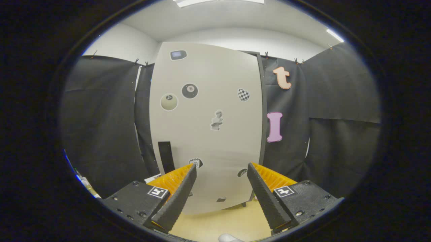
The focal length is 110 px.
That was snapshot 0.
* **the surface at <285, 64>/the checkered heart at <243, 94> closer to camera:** The checkered heart at <243, 94>
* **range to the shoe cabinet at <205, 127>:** 0.301 m
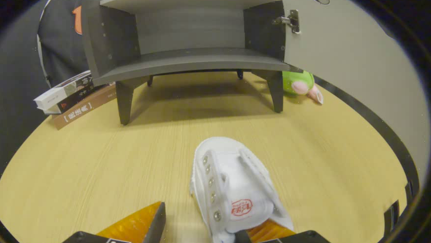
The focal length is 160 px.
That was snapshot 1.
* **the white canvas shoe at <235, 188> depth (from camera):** 0.129 m
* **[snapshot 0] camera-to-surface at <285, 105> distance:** 0.887 m
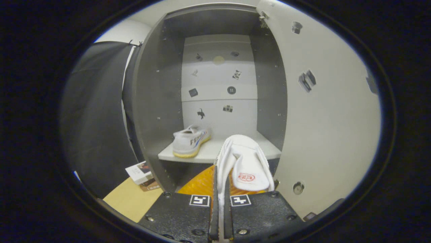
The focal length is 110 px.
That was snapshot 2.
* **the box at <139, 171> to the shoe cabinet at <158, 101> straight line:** 0.461 m
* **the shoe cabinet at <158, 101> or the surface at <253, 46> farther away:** The surface at <253, 46>
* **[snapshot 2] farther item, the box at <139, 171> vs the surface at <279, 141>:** The box at <139, 171>
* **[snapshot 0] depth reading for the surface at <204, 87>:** 0.286 m
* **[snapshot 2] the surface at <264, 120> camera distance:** 0.413 m
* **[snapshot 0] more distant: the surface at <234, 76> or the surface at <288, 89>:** The surface at <288, 89>
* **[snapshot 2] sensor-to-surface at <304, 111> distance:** 0.158 m
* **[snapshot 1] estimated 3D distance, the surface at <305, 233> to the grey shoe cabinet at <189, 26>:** 0.558 m
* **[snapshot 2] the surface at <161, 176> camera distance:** 0.276 m
